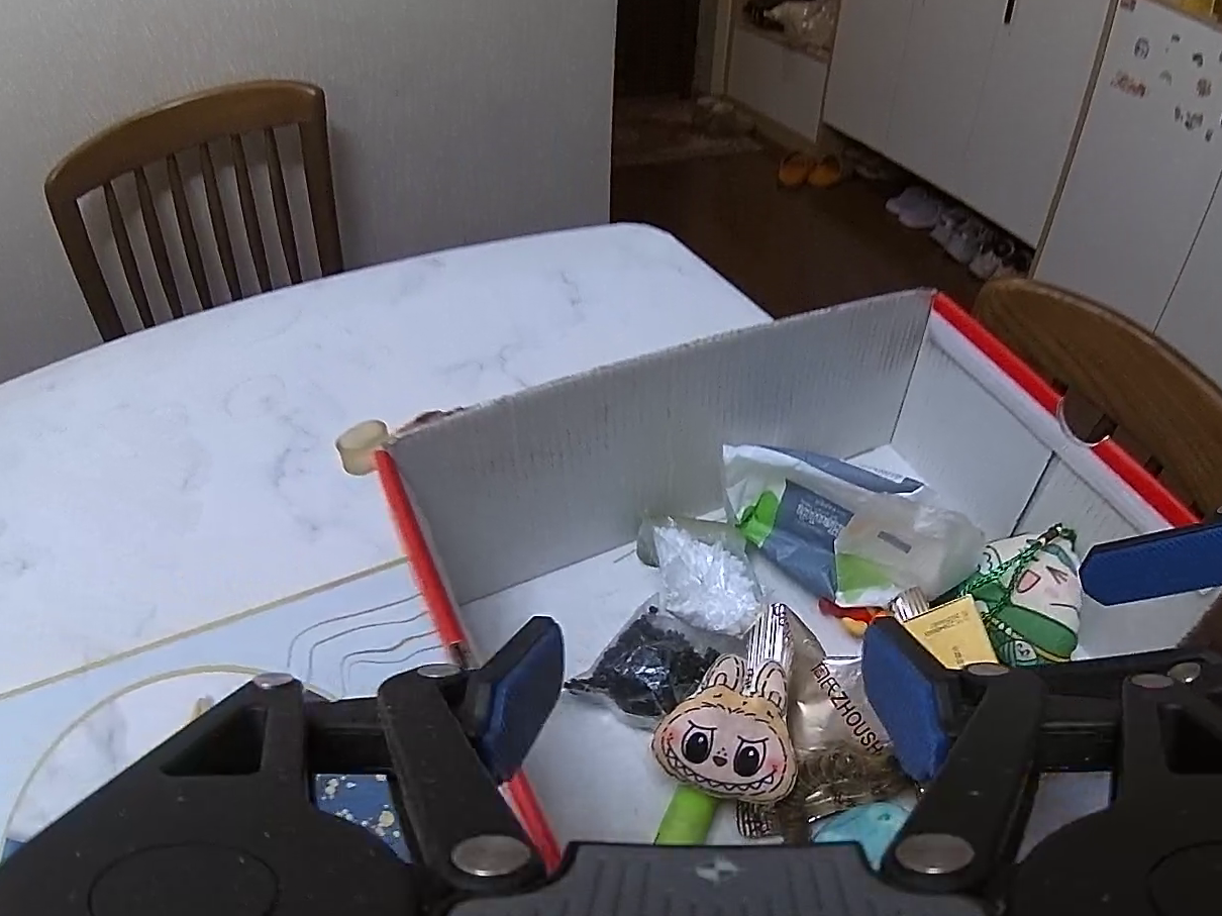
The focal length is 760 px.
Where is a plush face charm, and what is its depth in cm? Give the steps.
Position in the image: (724, 742)
Edge pixels: (664, 718), (790, 736)
Apparent size = sqrt((790 - 664)^2 + (736 - 718)^2) = 127 px
True size: about 4.7 cm
Depth = focal length * true size / apparent size = 760 * 4.7 / 127 = 28.1 cm
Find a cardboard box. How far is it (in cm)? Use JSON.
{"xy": [522, 496], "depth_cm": 31.6}
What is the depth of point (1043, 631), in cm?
31.4
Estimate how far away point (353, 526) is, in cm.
36.5
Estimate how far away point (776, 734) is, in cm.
26.4
